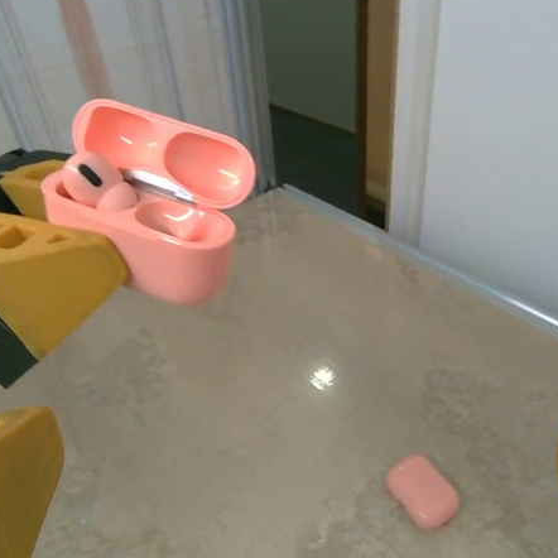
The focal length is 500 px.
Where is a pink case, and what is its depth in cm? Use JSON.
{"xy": [427, 495], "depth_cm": 41.5}
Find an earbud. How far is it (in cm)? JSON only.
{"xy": [94, 182], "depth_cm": 14.4}
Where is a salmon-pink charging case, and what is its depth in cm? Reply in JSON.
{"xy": [174, 241], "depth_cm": 13.6}
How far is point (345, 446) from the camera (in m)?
0.478
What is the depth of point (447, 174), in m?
0.724
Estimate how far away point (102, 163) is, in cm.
14.6
